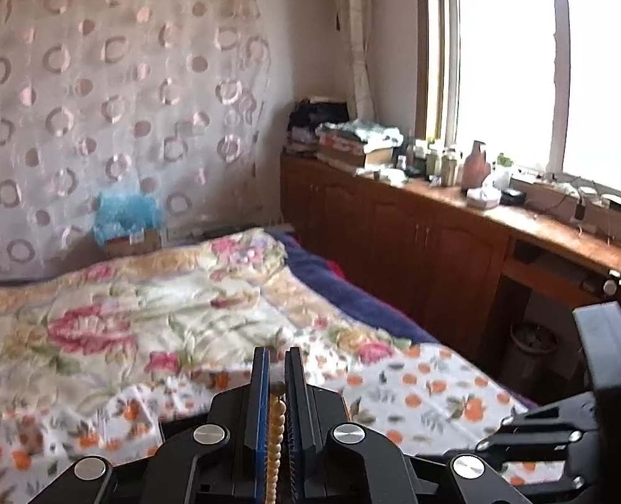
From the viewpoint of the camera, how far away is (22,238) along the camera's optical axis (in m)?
1.580

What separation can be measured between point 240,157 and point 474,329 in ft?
5.087

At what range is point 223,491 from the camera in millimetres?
64

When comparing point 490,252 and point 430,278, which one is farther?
point 430,278

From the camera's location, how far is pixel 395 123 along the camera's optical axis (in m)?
2.065

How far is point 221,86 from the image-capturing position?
194.8 centimetres

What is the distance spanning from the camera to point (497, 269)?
4.301 feet

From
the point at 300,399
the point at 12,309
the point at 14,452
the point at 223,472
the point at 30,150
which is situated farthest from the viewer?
the point at 30,150

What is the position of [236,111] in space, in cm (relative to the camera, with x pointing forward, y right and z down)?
(204.8, -40.7, -79.9)

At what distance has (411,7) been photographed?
1.744m

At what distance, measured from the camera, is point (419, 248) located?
1611mm

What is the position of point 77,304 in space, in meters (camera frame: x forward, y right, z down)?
(1.078, -0.758, 0.168)

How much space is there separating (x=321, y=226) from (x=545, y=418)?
6.454 feet

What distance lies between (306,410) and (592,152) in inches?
70.97

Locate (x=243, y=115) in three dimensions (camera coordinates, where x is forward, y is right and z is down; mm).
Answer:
(2083, -373, -786)

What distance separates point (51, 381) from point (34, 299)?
0.468m

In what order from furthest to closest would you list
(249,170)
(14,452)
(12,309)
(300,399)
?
(249,170) > (12,309) > (14,452) > (300,399)

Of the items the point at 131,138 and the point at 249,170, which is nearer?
the point at 131,138

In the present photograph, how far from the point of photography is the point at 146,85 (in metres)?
1.732

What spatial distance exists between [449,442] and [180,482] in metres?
0.407

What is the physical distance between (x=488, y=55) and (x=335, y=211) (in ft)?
3.879

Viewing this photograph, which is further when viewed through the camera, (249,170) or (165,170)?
(249,170)

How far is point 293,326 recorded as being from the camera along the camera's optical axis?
105.2cm
